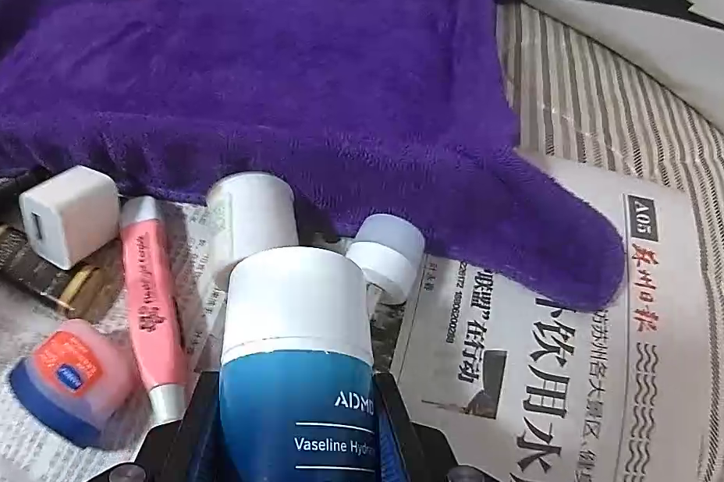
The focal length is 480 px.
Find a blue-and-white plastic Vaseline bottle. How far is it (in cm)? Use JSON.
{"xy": [297, 449], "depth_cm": 8.4}
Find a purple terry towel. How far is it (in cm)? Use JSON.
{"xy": [332, 58], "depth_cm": 22.0}
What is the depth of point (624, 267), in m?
0.13
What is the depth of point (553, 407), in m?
0.13
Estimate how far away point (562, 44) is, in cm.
22.9
